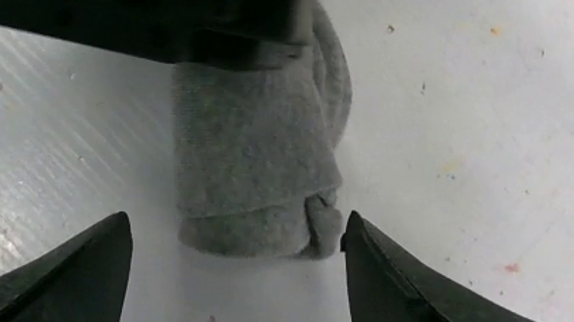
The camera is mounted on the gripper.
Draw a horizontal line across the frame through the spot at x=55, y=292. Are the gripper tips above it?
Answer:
yes
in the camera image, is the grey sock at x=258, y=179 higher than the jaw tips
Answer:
yes
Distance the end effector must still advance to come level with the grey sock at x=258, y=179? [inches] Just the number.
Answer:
0.7
